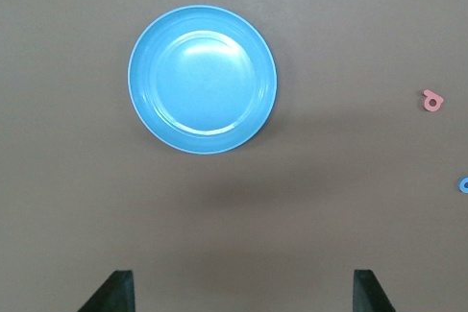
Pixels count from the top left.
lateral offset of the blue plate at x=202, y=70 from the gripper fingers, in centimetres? left: 8.1 centimetres
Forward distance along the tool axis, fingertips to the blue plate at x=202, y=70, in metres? ~0.361 metres
